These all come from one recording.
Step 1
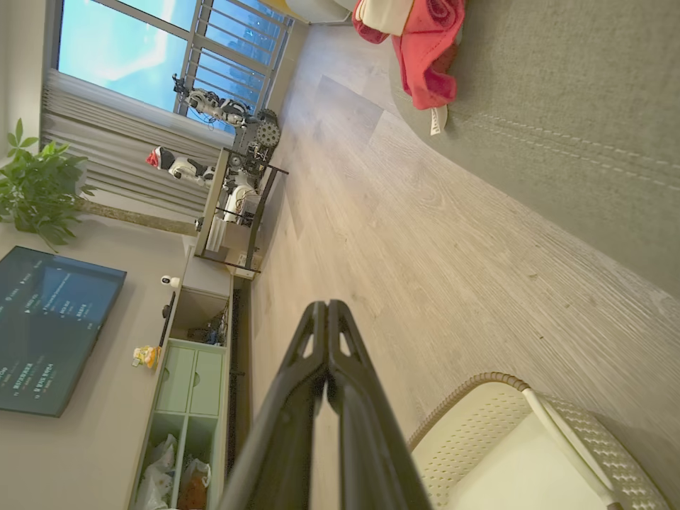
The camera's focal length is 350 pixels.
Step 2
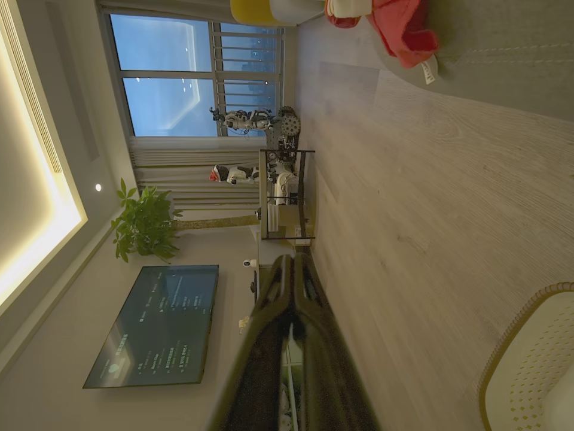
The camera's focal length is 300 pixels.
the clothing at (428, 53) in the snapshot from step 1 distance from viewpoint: 28.3 cm.
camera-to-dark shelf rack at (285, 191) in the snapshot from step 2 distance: 318.2 cm.
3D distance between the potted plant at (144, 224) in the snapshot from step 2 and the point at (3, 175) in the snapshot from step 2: 131.6 cm.
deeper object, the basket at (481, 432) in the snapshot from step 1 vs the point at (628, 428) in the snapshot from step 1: The basket at (481, 432) in the snapshot from step 1.
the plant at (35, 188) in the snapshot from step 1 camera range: 291.5 cm.
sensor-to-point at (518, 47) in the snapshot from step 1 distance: 21.9 cm.
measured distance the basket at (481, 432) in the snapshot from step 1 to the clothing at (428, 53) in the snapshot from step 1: 47.5 cm.
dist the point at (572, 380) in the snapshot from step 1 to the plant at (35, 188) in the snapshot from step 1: 389.7 cm.
